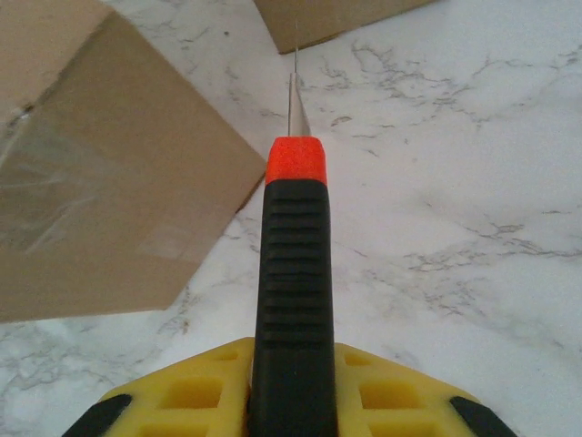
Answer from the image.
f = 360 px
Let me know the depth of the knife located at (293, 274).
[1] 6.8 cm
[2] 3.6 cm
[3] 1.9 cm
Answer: 1
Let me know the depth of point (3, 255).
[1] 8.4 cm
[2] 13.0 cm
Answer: 2
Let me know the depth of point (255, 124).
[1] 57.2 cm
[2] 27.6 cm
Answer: 2
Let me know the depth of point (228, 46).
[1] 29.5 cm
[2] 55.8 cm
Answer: 1
